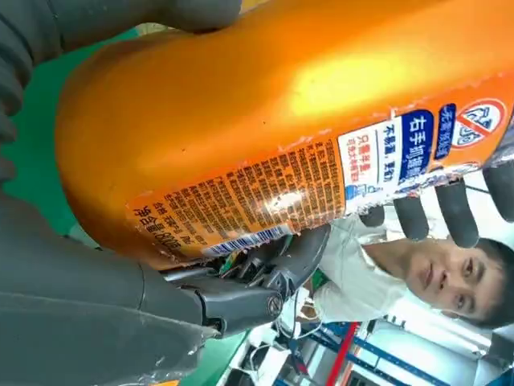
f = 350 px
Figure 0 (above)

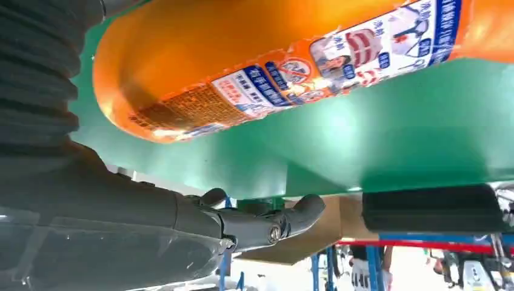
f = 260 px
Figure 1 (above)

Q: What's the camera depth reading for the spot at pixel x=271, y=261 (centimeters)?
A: 57
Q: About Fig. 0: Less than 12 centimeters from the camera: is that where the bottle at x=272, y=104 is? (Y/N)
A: Y
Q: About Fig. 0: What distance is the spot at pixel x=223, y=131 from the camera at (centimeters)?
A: 9
